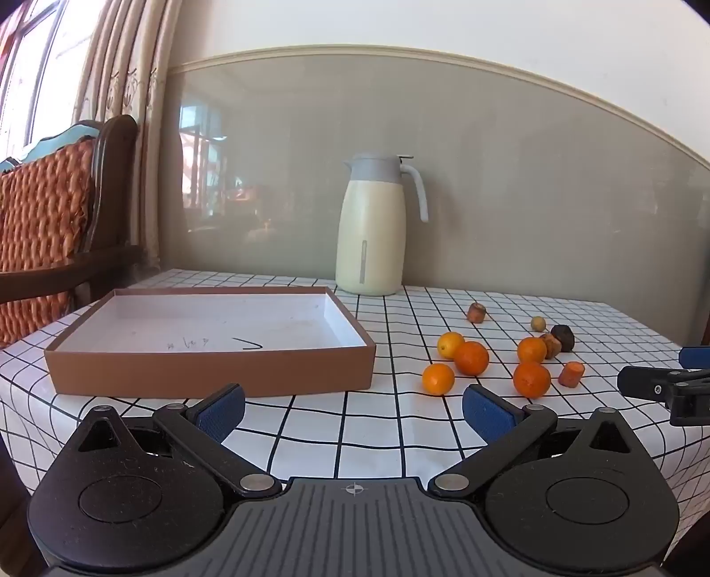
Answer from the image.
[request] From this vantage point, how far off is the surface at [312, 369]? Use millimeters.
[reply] The depth is 291 millimetres.
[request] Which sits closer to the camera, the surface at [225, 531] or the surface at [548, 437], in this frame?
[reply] The surface at [225, 531], it seems.
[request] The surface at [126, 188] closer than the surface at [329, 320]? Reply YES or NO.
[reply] NO
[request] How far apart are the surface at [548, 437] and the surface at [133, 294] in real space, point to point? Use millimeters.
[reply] It comes to 500 millimetres.
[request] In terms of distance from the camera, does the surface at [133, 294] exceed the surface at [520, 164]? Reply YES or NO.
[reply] NO
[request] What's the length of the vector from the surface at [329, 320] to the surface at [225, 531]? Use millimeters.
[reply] I get 419 millimetres.
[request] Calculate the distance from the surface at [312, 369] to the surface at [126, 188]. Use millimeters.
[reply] It comes to 723 millimetres.
